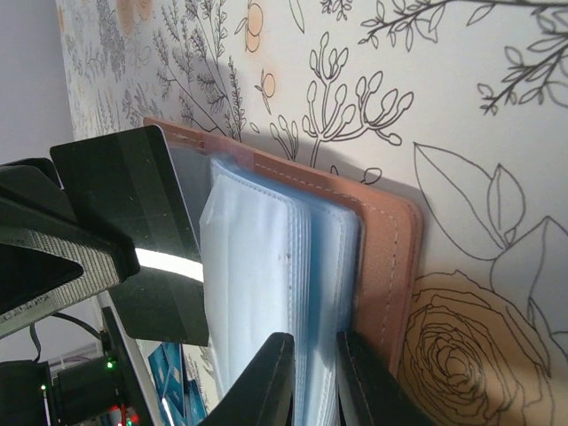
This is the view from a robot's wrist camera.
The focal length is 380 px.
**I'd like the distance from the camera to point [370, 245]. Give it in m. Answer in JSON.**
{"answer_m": 0.083}

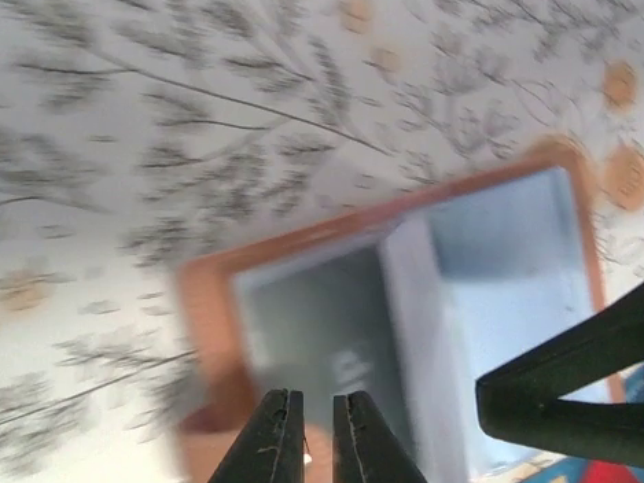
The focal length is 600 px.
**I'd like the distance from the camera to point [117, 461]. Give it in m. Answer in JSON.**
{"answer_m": 0.162}

